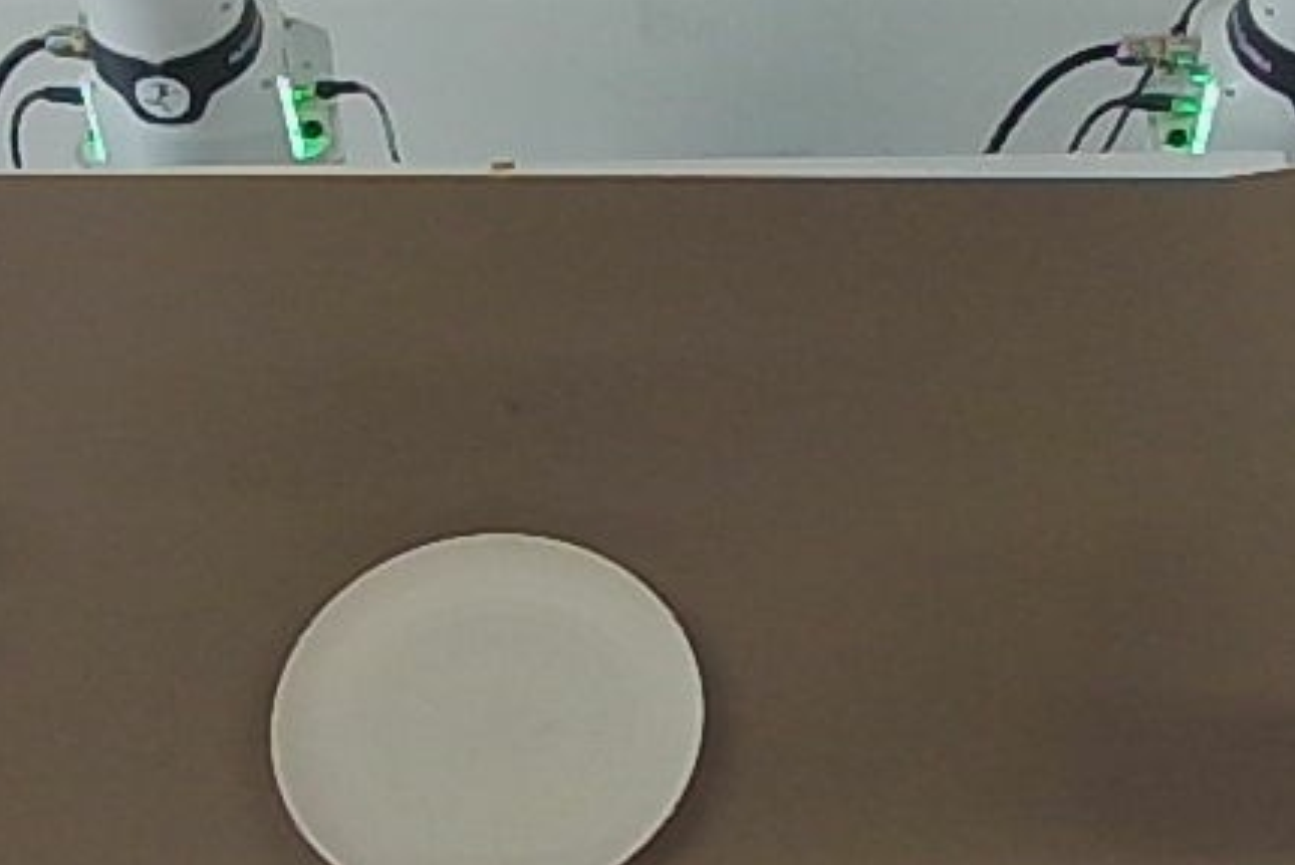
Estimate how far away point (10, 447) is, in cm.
110.3
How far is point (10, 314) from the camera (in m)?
1.16
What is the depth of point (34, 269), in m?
1.19
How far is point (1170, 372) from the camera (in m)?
1.16
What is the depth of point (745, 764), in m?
0.99
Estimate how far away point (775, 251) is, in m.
1.21
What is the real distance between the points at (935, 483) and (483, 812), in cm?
33.5
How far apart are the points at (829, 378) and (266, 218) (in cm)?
38.9
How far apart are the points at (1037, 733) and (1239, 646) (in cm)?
13.2
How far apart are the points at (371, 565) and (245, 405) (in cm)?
15.4
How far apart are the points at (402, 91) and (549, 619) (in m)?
1.09
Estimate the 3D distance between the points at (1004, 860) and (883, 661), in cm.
13.3
